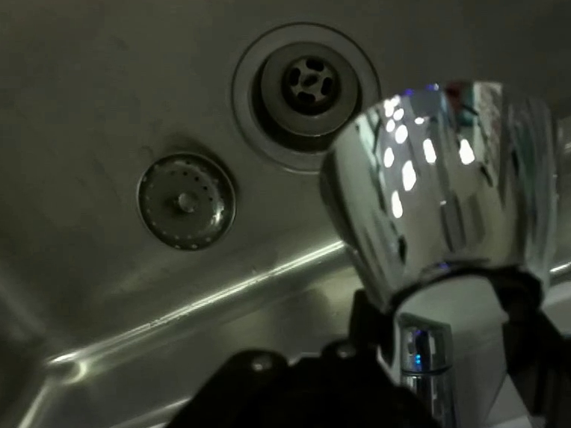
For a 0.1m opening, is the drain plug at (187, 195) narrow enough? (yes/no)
yes
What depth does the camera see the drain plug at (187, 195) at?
44.1cm
